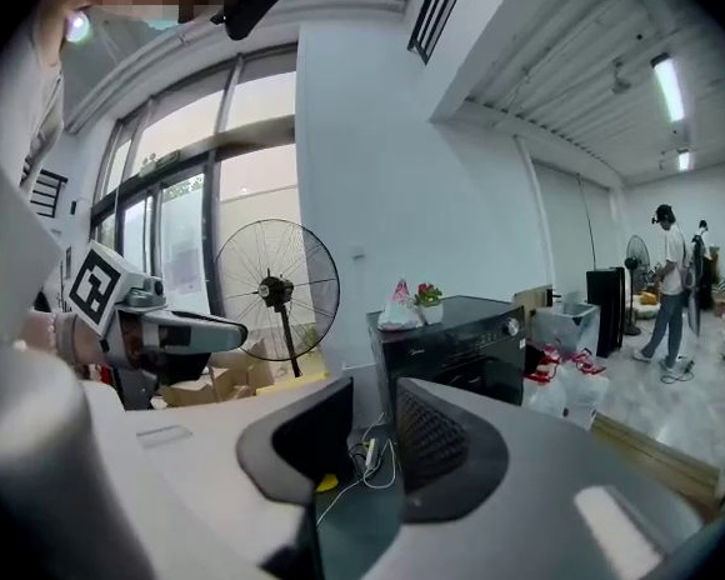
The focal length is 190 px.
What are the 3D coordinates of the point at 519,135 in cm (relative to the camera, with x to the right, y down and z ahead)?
(170.7, -172.1, 132.2)

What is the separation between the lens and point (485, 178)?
1329mm

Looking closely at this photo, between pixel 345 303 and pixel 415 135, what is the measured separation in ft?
4.818

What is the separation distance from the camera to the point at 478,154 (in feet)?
4.312

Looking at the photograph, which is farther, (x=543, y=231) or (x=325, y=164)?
(x=543, y=231)

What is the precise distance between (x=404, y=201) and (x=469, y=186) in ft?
2.043

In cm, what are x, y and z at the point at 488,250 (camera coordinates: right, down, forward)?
(103.3, -32.6, 135.1)

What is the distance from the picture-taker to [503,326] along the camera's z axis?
577 millimetres

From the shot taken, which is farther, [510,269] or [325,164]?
[510,269]

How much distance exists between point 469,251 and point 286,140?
191.9 cm

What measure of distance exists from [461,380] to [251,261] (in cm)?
123.2

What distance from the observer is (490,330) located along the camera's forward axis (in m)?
0.571

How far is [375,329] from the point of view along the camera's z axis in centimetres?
71.1

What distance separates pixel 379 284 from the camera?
4.301 ft

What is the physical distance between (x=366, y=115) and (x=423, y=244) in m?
1.181

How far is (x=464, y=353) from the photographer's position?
56.3cm

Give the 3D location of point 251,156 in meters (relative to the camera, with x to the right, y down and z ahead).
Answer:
(-1.105, -1.300, 1.490)

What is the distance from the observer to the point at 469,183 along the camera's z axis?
1.316 m

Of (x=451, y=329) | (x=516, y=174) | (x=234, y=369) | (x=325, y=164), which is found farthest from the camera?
(x=516, y=174)

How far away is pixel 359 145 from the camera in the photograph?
1232mm

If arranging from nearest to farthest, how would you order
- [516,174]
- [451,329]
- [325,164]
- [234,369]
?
[451,329], [234,369], [325,164], [516,174]

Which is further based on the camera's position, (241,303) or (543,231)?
(543,231)

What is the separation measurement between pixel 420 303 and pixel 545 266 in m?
1.819
